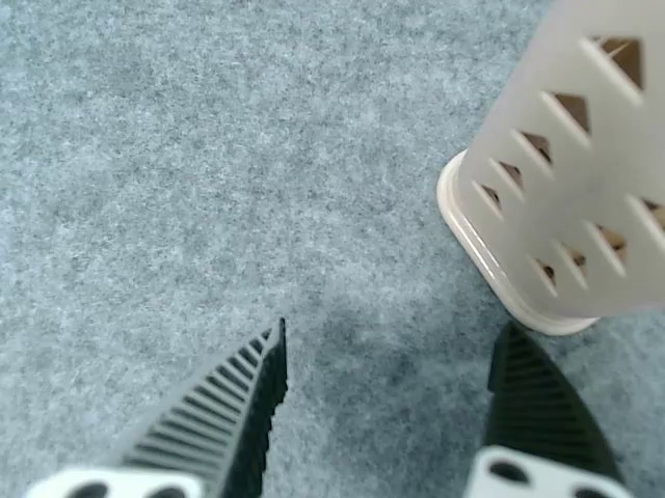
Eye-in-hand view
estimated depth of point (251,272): 0.14 m
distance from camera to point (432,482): 0.13 m
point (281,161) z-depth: 0.15 m
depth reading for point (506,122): 0.10 m
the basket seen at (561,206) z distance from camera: 0.10 m
